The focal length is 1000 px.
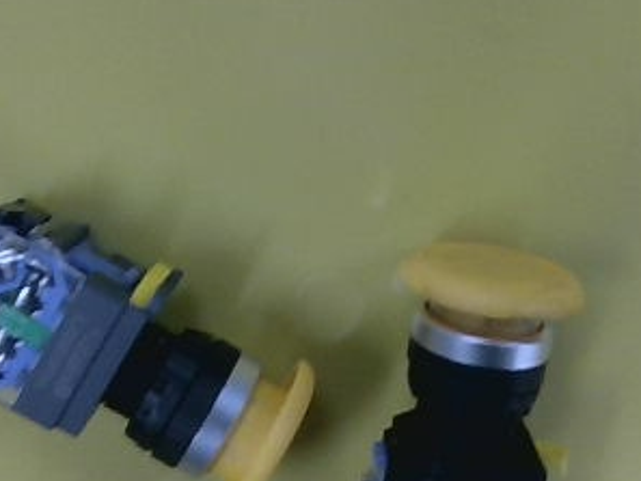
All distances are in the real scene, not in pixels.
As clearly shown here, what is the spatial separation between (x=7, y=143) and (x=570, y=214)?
126 mm

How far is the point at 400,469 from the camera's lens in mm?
210

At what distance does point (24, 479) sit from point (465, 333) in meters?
0.11

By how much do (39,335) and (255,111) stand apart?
0.217 ft

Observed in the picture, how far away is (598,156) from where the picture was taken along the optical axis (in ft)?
0.73

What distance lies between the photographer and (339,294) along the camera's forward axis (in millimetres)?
228

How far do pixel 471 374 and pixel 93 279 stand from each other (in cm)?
7.7

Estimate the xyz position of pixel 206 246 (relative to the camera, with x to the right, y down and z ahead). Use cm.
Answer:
(-2.6, 0.1, 22.5)

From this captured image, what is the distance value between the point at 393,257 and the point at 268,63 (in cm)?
5.1

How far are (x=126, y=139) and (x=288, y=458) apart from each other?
83 mm

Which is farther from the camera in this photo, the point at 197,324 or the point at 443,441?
the point at 197,324

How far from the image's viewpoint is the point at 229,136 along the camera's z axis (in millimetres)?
220

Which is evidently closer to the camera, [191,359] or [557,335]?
[191,359]

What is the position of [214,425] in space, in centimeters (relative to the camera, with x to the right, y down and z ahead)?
(-2.1, 3.7, 20.0)

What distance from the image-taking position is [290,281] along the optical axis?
0.23 m

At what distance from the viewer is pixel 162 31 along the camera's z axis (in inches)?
8.46

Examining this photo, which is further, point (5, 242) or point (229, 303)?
point (229, 303)

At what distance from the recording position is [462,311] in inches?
8.06

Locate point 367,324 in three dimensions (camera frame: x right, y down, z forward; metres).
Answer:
(0.011, 0.019, 0.230)

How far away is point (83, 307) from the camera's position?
0.20 metres

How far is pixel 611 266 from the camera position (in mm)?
228
